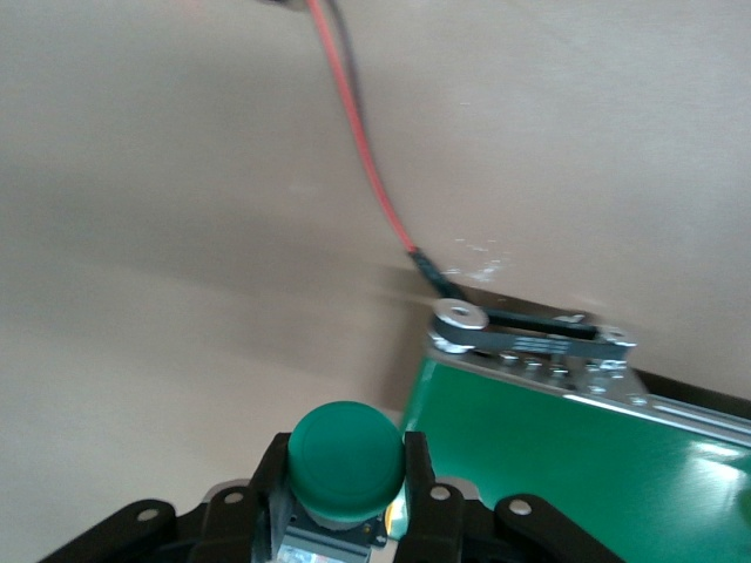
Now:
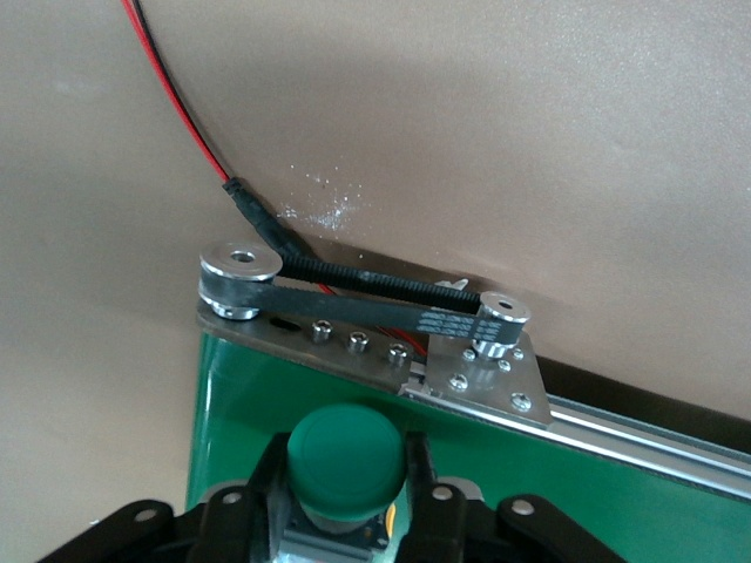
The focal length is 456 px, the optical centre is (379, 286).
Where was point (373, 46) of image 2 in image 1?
[526, 164]
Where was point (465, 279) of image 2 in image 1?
[579, 315]
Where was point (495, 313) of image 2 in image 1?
[610, 340]
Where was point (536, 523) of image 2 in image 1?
on the gripper
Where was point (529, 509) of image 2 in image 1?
on the gripper
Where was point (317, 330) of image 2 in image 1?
[507, 357]
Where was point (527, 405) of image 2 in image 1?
[639, 401]
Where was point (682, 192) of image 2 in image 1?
[731, 254]
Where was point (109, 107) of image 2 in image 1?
[327, 201]
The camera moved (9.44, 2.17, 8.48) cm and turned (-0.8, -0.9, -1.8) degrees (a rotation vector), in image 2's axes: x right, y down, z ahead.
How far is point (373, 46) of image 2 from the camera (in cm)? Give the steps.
Same point in image 1: (526, 164)
Lens distortion: small
Corrected for the turn = (526, 164) rotated by (0.8, 0.9, 1.8) degrees = (538, 161)
Disparity in x = 538 − 373 = 165 px
Pixels from centre = 538 − 379 = 159 px
Depth = (focal length × move right − pixels from centre × move ahead) / disparity = (456 × 9.44 − 159 × 8.48) / 165 = (4304.64 − 1348.32) / 165 = 2956.32 / 165 = 17.9 cm
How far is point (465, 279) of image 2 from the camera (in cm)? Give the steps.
Same point in image 1: (579, 315)
Lens distortion: small
Corrected for the turn = (579, 315) rotated by (0.8, 0.9, 1.8) degrees = (586, 315)
Disparity in x = 586 − 465 = 121 px
Pixels from centre = 586 − 379 = 207 px
Depth = (focal length × move right − pixels from centre × move ahead) / disparity = (456 × 9.44 − 207 × 8.48) / 121 = (4304.64 − 1755.36) / 121 = 2549.28 / 121 = 21.1 cm
